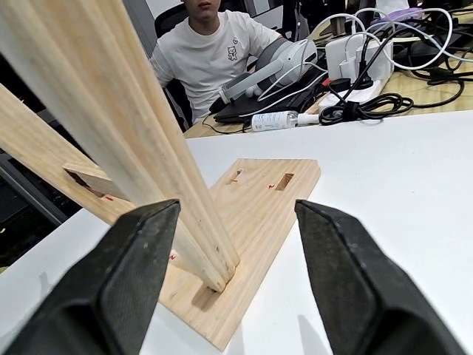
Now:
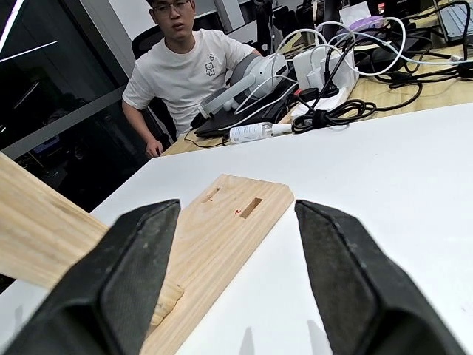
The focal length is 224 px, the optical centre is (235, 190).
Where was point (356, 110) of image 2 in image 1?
[391, 105]
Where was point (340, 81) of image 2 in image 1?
[375, 73]
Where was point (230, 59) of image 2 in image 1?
[253, 44]
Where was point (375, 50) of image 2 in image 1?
[414, 43]
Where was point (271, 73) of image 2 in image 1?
[301, 60]
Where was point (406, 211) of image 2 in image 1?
[447, 215]
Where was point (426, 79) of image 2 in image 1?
[469, 78]
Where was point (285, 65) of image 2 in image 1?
[315, 53]
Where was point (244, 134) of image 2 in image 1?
[268, 122]
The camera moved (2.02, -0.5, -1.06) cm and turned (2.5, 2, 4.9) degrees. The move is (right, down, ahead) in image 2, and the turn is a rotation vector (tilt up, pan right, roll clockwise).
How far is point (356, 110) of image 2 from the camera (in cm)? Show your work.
In image 1: (391, 105)
Lens distortion: small
Corrected for the turn = (391, 105) rotated by (-2.5, -2, -4.9) degrees = (370, 106)
Parallax in x = 370 - 356 = 14 px
Pixels from centre = 370 - 235 = 135 px
Depth = (focal length · move right - pixels from centre · move ahead) / parallax = (224 · 2.02 - 135 · (-1.06)) / 14 = (452.48 - (-143.1)) / 14 = 595.58 / 14 = 42.5 cm
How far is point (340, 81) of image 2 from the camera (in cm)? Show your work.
In image 1: (375, 73)
Lens distortion: small
Corrected for the turn = (375, 73) rotated by (-2.5, -2, -4.9) degrees = (352, 77)
Parallax in x = 352 - 340 = 12 px
Pixels from centre = 352 - 235 = 117 px
Depth = (focal length · move right - pixels from centre · move ahead) / parallax = (224 · 2.02 - 117 · (-1.06)) / 12 = (452.48 - (-124.02)) / 12 = 576.5 / 12 = 48.0 cm
